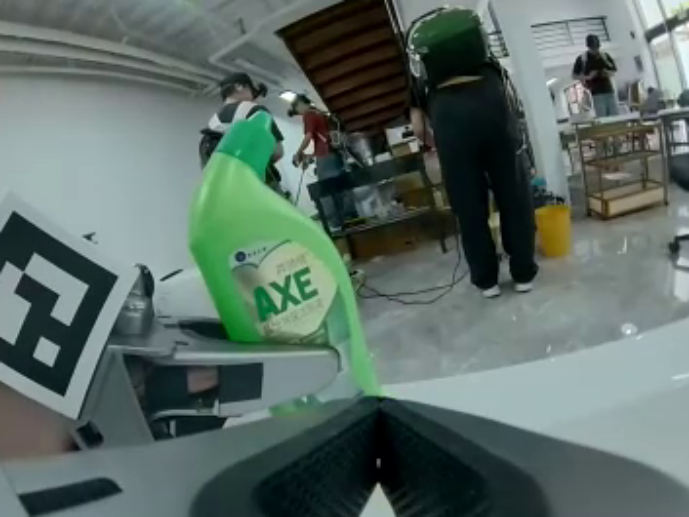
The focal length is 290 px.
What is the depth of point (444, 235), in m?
2.524
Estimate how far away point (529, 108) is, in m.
2.350
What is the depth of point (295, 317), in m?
0.171
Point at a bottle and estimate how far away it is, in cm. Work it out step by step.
Position in the image: (272, 272)
Endpoints: (215, 304), (332, 246)
Size in the image = √((332 - 215)² + (304 - 246)²) = 131 px
Actual size ≈ 7.8 cm
Distance = focal length · actual size / size in the image = 290 · 7.8 / 131 = 17.3 cm
